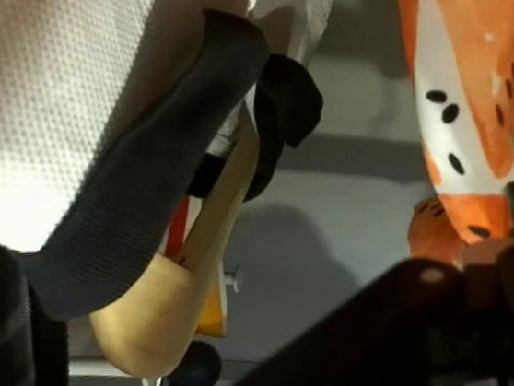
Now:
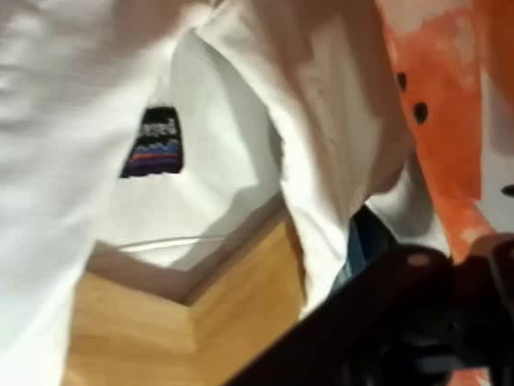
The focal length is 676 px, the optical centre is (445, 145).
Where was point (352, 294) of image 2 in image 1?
on the gripper
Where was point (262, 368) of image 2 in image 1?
on the gripper
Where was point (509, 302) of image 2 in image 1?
on the gripper
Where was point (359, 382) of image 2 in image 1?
on the gripper
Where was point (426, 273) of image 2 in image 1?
on the gripper
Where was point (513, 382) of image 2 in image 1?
on the gripper
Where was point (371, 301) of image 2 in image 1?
on the gripper
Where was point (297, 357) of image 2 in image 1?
on the gripper
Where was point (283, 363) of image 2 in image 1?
on the gripper
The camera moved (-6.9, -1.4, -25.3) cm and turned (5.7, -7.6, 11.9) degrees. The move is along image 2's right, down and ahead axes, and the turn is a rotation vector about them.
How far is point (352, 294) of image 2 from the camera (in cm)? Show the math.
Same point in image 1: it moves with the camera, so can't triangulate
Depth ≈ 11.3 cm
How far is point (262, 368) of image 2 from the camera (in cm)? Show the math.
Same point in image 1: it moves with the camera, so can't triangulate
Depth ≈ 9.6 cm
